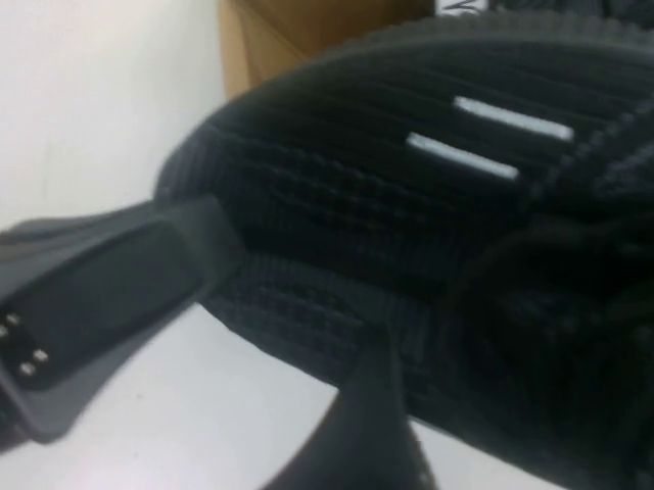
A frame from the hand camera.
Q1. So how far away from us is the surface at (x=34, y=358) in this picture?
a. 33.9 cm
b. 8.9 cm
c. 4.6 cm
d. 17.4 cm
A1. d. 17.4 cm

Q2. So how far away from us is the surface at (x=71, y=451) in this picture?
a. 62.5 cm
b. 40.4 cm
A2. a. 62.5 cm

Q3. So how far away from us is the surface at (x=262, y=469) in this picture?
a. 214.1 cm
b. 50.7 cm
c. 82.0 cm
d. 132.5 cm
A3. b. 50.7 cm

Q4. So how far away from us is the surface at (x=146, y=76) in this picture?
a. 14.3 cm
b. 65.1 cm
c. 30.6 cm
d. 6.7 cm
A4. b. 65.1 cm

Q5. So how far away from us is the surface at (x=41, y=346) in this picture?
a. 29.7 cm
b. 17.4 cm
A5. b. 17.4 cm

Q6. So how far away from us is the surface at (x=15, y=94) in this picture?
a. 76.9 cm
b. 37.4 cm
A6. a. 76.9 cm

